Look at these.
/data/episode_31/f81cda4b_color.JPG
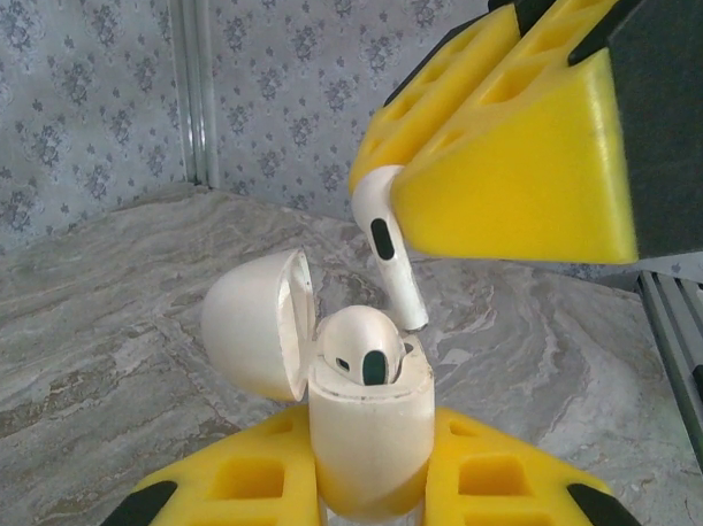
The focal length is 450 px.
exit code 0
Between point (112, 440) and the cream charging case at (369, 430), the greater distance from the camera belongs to point (112, 440).
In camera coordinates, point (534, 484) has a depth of 0.060m.
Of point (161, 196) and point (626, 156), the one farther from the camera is point (161, 196).
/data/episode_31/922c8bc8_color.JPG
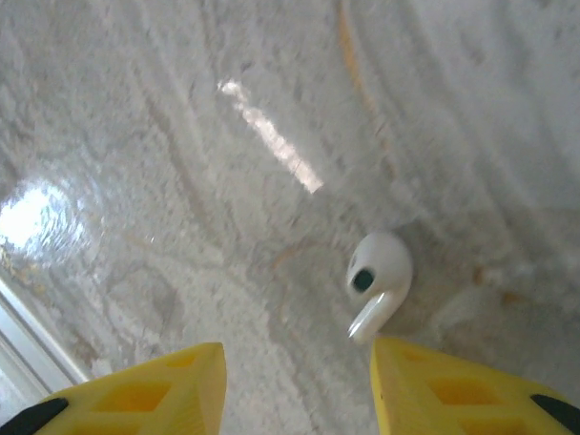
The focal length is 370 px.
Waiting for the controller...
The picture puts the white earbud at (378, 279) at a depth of 0.085m.
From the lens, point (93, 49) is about 0.107m away.
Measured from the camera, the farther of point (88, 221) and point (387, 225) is point (88, 221).
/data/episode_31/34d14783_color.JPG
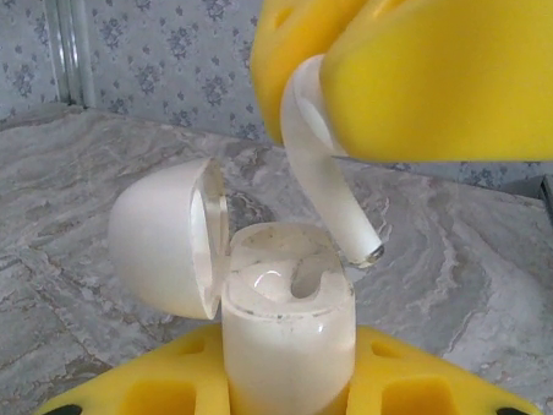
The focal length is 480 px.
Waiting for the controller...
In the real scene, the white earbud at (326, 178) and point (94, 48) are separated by 0.786m, point to point.
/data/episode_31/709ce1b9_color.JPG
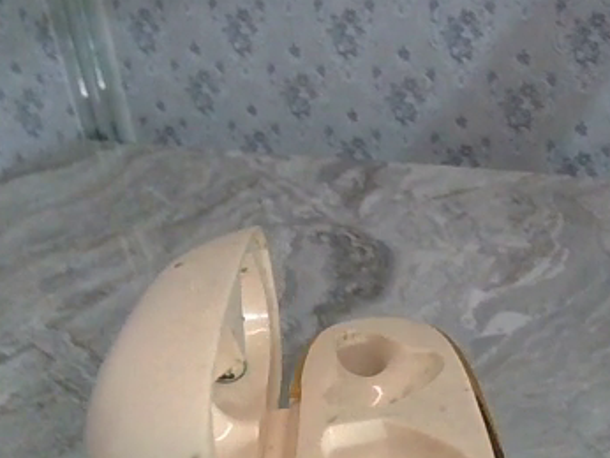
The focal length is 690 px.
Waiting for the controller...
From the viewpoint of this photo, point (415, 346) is 0.090m away.
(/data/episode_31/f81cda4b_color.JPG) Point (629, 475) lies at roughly 0.330m from the camera.
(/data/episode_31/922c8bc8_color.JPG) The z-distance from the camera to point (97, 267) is 0.143m.
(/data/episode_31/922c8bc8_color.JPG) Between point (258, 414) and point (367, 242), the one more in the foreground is point (367, 242).
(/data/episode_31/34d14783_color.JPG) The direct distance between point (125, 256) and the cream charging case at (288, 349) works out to 0.026m.
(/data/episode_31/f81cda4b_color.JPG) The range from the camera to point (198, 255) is 0.553m.
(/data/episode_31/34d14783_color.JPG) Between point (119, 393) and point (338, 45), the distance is 0.055m.
